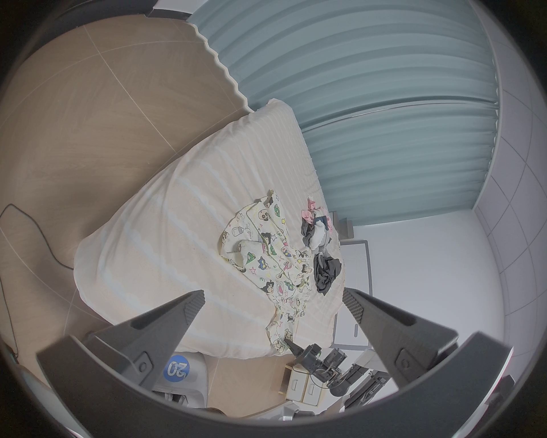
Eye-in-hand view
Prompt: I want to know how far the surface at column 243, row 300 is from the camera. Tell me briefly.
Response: I'd say 350 millimeters.

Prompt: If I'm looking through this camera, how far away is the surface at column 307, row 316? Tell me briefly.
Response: About 739 millimeters from the camera.

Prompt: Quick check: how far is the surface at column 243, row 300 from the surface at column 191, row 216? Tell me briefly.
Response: Straight line: 248 millimeters.

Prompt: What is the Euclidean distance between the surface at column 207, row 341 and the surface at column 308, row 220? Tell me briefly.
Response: Roughly 743 millimeters in a straight line.

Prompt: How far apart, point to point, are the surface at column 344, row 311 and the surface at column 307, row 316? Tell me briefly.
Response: 1140 millimeters

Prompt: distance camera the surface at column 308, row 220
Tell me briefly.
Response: It's 850 millimeters away.

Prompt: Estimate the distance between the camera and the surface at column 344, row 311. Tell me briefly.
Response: That's 1484 millimeters.

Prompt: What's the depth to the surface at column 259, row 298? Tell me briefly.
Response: Its depth is about 402 millimeters.

